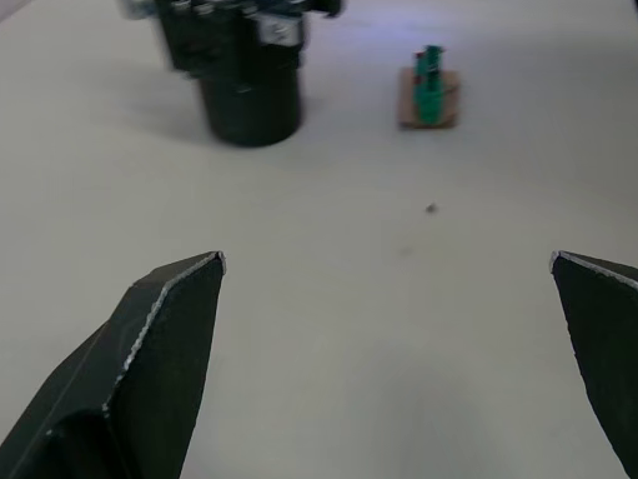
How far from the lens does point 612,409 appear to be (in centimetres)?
7.8

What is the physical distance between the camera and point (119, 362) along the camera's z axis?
0.210 feet

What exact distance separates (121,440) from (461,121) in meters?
0.209

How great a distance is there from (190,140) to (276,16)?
82 millimetres

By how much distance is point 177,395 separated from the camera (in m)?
0.076

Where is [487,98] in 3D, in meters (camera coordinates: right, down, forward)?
(0.085, -0.071, 0.243)

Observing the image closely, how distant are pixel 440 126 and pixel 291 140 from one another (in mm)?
70

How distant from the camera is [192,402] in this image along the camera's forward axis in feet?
0.269

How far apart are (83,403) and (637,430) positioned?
0.077m

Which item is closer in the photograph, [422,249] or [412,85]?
[422,249]

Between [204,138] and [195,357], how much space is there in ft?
0.564

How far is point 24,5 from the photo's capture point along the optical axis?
13.93 inches

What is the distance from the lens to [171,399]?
0.074m

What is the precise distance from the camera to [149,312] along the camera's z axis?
71 mm

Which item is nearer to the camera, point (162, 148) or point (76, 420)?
point (76, 420)

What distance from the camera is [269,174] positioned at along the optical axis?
21.9 cm

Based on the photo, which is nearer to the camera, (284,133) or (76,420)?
(76,420)

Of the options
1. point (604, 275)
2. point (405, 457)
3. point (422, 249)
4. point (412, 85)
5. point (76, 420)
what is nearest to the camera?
point (76, 420)

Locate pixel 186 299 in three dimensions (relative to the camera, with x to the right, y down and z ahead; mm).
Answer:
(-21, 10, 82)

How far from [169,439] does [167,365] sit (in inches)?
0.42

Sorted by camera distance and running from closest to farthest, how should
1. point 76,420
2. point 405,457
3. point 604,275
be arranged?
point 76,420, point 604,275, point 405,457

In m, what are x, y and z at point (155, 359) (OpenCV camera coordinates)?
(-0.023, 0.017, 0.070)

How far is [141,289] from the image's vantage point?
77mm
